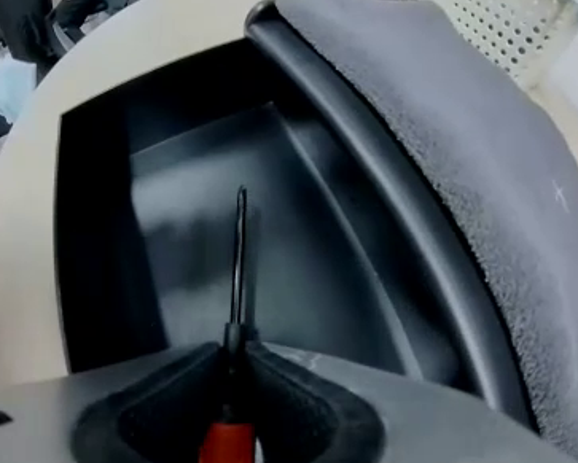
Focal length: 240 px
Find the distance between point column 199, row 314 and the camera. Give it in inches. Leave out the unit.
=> 4.5
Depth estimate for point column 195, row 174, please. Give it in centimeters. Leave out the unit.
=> 14.1
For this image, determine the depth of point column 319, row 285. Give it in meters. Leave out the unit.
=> 0.128
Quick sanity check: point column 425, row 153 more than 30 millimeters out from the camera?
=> yes
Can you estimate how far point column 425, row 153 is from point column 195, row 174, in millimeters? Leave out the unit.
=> 124
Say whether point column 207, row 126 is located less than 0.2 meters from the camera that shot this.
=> yes
